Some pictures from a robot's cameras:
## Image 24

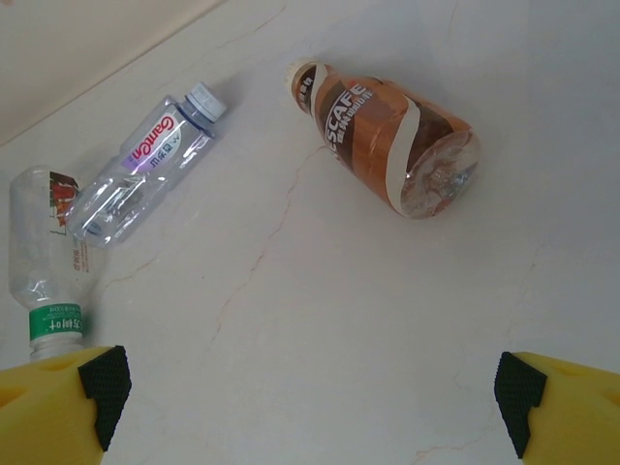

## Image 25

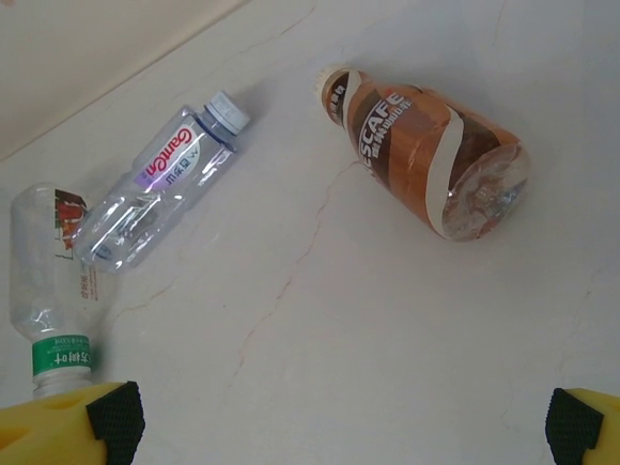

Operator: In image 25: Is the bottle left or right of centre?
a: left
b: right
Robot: b
